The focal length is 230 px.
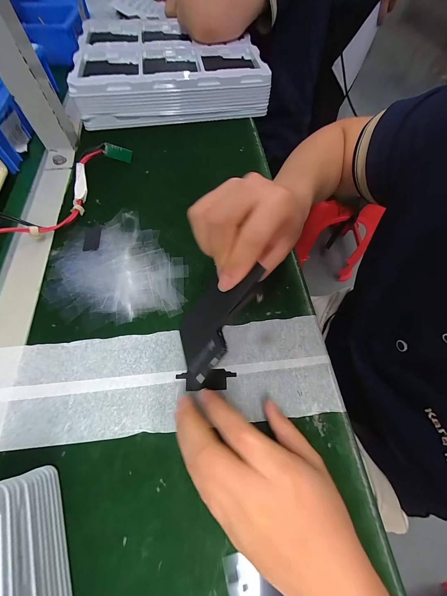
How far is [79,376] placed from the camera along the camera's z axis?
218 mm

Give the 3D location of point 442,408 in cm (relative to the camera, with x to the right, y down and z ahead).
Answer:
(18.5, 9.3, 19.8)

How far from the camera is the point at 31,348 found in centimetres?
22.7

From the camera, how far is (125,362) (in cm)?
22.5

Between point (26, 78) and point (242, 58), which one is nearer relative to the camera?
point (26, 78)

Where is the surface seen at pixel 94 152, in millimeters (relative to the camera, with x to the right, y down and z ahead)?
(-179, -201, 319)

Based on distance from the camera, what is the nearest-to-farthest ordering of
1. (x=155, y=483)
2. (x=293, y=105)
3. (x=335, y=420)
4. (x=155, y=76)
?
(x=155, y=483) < (x=335, y=420) < (x=155, y=76) < (x=293, y=105)

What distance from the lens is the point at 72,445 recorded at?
19.4 centimetres

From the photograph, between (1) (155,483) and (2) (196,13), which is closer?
(1) (155,483)

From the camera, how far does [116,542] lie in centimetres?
16.9

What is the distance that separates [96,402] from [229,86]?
45.9 centimetres

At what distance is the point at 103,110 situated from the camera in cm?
35.5

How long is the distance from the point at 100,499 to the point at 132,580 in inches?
2.11

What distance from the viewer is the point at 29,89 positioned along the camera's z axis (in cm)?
28.2

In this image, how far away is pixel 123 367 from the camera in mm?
223

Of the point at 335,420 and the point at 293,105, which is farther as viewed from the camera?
the point at 293,105

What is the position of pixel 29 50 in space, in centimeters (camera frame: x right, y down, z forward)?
(-23.4, -29.7, 27.5)

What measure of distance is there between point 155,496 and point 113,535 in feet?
0.117

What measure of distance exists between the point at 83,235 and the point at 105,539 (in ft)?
0.952

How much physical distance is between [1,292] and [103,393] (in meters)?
0.171

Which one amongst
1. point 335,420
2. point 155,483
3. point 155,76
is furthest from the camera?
point 155,76

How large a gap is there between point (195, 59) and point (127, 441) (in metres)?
0.555

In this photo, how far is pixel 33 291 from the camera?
0.253 meters
